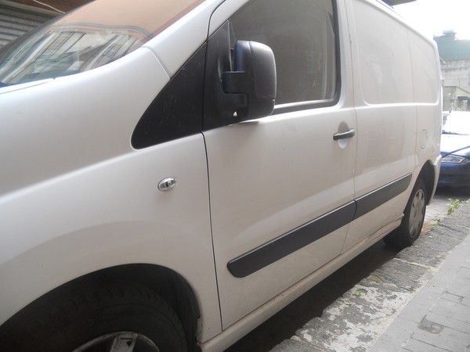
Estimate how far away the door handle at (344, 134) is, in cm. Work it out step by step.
Edges: (332, 138), (355, 132)
Actual size ≈ 11.4 cm
Size in pixels = √((355 - 332)² + (138 - 132)²) = 24 px
Focal length ≈ 370 px
Distance = focal length · actual size / size in pixels = 370 · 11.4 / 24 = 175.8 cm
